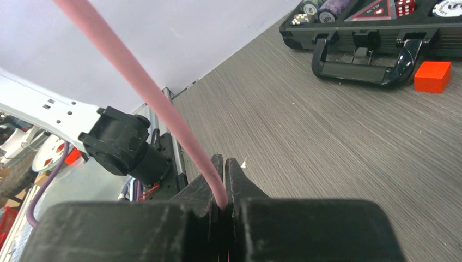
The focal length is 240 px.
Q: Seen from the wrist camera, if the small orange cube at x=432, y=76 were carried over to a box held by the gripper, which way would the small orange cube at x=432, y=76 move, left or right?
(a) left (b) right
A: (a)
Q: If the robot turns its camera a little to the right, does the black case at x=408, y=35 move toward the middle of the view?
(a) yes (b) no
A: (a)
Q: To slide the black case at x=408, y=35 to the nearest side edge of the photo, which way should it move, left or right?
(a) right (b) left
A: (a)
